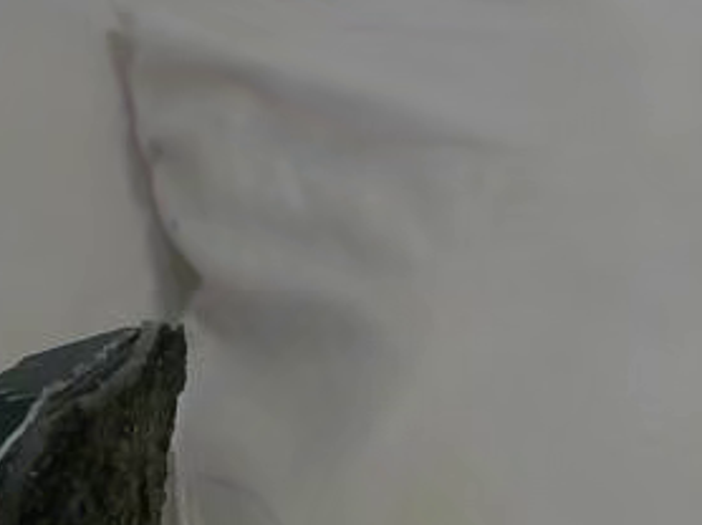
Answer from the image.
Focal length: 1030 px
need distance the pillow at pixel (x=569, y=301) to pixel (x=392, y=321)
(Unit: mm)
Roughly 49 millimeters

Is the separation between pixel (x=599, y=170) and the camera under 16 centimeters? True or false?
False

